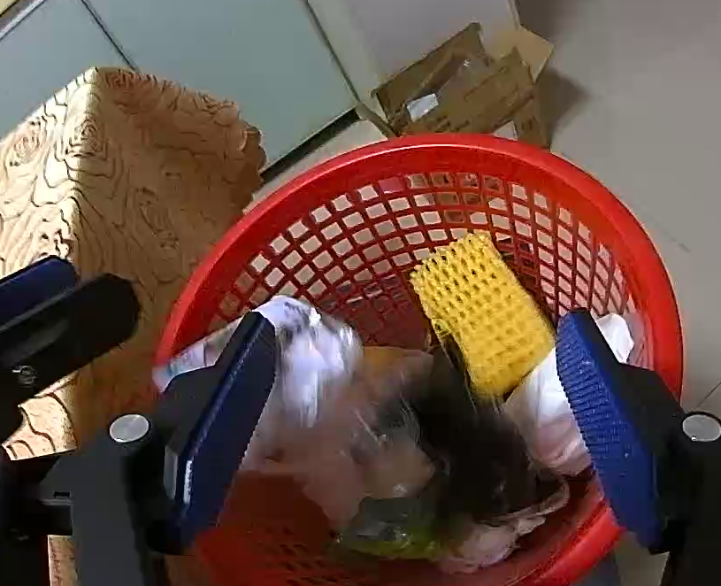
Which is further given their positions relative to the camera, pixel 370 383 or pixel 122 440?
pixel 370 383

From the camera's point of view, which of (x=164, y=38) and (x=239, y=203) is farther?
(x=164, y=38)

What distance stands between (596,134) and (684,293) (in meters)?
0.408

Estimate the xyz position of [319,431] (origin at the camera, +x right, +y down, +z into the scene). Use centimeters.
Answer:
(-1.7, 5.7, 21.8)

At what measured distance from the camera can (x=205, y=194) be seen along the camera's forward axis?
24.22 inches

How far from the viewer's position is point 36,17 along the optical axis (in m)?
0.809

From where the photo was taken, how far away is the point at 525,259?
254 mm

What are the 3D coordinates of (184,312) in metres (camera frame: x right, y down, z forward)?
(-0.079, 0.011, 0.237)

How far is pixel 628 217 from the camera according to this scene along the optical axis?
174mm

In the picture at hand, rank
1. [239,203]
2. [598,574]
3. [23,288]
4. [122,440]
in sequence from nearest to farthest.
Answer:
[122,440] → [23,288] → [598,574] → [239,203]

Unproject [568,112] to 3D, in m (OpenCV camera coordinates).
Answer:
(0.448, -0.379, 1.067)

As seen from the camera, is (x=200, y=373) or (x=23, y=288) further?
(x=23, y=288)

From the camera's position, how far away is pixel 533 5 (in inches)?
51.24

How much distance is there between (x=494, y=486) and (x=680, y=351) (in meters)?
0.092

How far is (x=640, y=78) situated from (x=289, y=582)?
121.0 cm

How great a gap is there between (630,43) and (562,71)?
0.195 m

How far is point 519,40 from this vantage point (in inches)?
34.74

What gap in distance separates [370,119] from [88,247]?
3.478ft

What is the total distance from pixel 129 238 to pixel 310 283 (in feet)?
0.584

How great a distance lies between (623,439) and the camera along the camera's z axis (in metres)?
0.080

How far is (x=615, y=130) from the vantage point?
99.2 cm

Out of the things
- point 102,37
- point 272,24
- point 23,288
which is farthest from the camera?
point 272,24

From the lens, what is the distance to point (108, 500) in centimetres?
6.8
